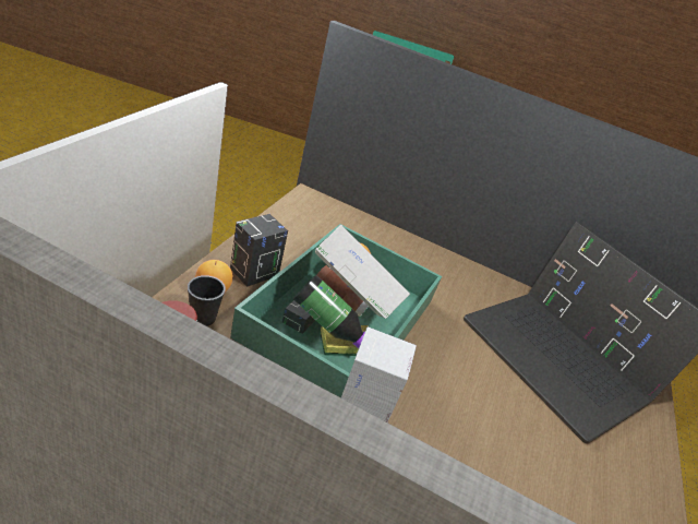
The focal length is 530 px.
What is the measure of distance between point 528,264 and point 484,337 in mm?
287

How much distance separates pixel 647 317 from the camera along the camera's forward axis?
1.079 metres

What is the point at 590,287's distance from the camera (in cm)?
116.7

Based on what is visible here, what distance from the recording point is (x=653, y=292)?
106.6 centimetres

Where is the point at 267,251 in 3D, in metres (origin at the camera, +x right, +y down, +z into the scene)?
(-0.162, -0.021, 1.061)

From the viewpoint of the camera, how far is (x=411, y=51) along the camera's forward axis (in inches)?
46.50

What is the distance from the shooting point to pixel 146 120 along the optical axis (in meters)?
1.199

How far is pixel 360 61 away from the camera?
123.6cm

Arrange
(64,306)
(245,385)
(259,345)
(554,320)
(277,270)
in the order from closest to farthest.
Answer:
(245,385) → (64,306) → (259,345) → (277,270) → (554,320)

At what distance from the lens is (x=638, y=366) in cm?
110.1

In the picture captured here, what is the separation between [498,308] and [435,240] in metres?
0.261

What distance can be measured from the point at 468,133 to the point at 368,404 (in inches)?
28.68

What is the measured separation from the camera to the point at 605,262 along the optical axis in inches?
44.72

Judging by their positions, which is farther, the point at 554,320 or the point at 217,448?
the point at 554,320

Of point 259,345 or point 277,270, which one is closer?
point 259,345

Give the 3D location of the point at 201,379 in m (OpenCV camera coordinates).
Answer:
(-0.066, 0.053, 0.239)

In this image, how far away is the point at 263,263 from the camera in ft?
3.526

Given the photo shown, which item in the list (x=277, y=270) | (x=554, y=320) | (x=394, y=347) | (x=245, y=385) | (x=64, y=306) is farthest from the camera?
(x=554, y=320)

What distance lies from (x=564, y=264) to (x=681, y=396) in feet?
5.236

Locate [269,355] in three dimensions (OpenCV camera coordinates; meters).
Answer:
(-0.139, 0.164, 0.936)

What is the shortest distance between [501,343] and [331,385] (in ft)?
1.370

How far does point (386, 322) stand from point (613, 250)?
19.82 inches

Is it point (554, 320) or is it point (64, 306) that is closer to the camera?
point (64, 306)
